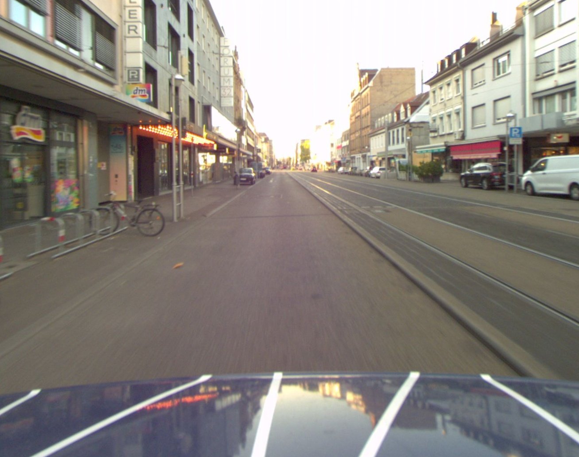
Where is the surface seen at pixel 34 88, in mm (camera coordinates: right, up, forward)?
(-5765, 3135, 8575)

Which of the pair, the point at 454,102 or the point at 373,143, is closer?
the point at 454,102

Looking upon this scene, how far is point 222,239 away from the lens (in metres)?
9.60

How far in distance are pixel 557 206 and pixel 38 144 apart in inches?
706

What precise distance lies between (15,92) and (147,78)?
11.6 meters

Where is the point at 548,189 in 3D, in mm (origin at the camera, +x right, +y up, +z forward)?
(11857, 1898, 18866)

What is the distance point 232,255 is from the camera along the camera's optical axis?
7.85m

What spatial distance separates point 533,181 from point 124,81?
64.0ft

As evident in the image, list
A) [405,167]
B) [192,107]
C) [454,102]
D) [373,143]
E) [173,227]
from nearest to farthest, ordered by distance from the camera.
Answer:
[173,227]
[192,107]
[454,102]
[405,167]
[373,143]

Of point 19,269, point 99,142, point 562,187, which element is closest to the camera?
point 19,269

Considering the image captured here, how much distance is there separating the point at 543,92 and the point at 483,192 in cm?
814

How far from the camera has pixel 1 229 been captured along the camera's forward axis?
9.16m

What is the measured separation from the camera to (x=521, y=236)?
29.0ft

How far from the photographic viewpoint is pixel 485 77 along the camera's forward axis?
1252 inches

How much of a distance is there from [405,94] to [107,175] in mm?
66493

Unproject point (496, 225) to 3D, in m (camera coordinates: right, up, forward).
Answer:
(5.18, 0.12, 10.40)

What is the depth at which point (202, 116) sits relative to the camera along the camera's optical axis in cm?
3205

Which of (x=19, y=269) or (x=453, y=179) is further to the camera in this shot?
(x=453, y=179)

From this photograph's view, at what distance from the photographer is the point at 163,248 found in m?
8.64

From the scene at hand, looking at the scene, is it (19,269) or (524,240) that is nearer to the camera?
(19,269)

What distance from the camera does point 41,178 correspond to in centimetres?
1111

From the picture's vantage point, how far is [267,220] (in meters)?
12.7

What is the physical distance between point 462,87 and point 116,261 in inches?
1422
